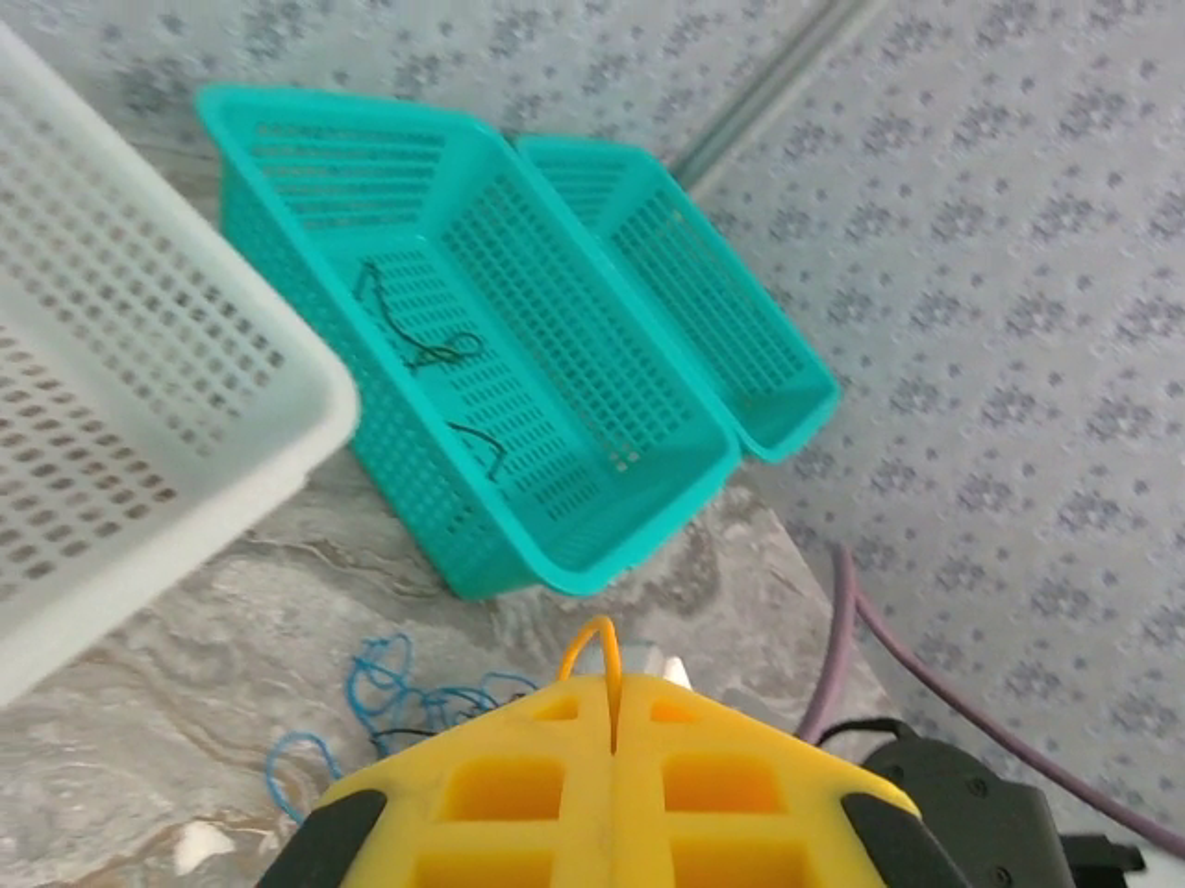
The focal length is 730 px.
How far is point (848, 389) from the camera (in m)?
0.774
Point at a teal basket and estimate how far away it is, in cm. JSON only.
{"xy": [541, 443], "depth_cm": 56.9}
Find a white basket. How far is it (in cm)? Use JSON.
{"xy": [171, 398], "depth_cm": 36.0}
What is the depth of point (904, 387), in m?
0.739
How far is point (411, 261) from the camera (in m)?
0.591
